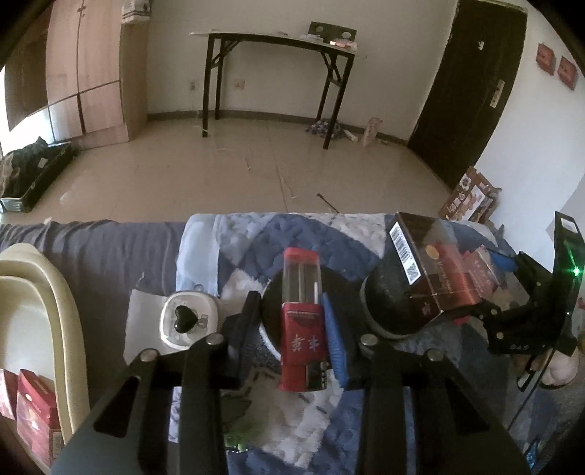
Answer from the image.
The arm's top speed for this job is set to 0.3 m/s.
- The point located at (187, 322) from point (354, 157), distance?
- Roughly 157.9 centimetres.
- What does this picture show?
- It shows a black gripper over a table covered with a blue, grey and white patterned cloth, with several objects on it and a room behind.
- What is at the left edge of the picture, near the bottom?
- It is a round, cream-coloured container with red packets inside.
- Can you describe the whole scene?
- A black gripper reaches over a table covered with a patterned cloth, where a pale container holding red packets and some other items sit. Behind it is a room with a beige floor, a small dark-legged table against the wall and a dark door on the right. Another black device with a cable is at the right edge.
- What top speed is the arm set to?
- 0.3 m/s
- Estimate the distance that separates the point located at (272, 311) and the point located at (388, 303).
- Close to 8.5 centimetres.
